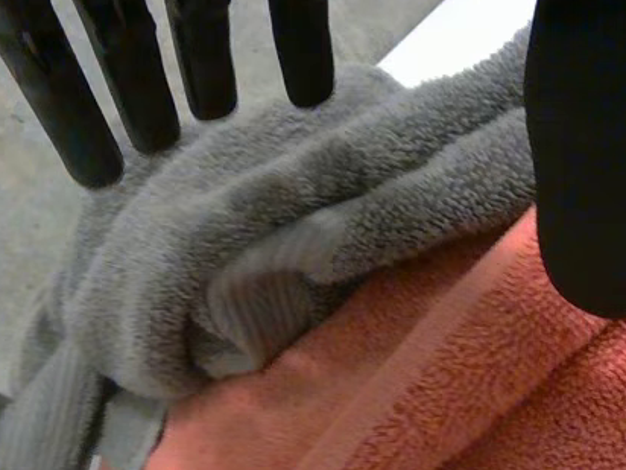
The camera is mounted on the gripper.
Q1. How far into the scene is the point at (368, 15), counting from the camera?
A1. 0.60 metres

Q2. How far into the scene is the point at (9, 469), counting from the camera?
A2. 0.24 metres

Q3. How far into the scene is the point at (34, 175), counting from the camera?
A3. 0.48 metres

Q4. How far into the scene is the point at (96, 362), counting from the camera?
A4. 0.25 metres

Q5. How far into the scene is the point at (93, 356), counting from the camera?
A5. 0.25 metres

